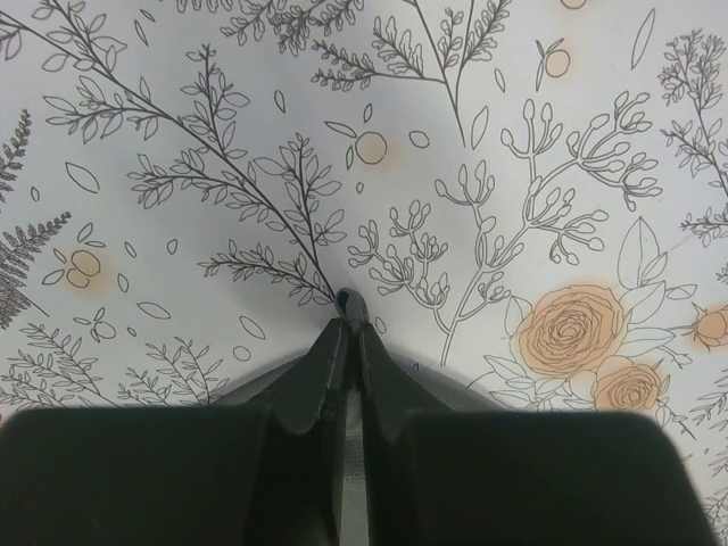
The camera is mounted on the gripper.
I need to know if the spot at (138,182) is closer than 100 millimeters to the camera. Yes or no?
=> no
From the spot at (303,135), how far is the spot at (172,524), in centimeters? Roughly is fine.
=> 11 centimeters
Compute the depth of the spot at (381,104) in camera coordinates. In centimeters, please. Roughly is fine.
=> 12 centimeters
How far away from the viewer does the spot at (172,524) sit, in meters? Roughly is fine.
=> 0.03 meters
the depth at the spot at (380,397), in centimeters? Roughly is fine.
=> 8 centimeters
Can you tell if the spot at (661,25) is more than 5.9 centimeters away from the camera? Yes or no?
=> yes
